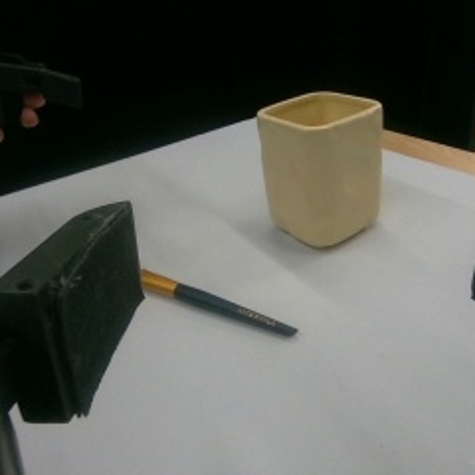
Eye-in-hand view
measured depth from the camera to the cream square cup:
321 millimeters
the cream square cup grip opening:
98 millimeters
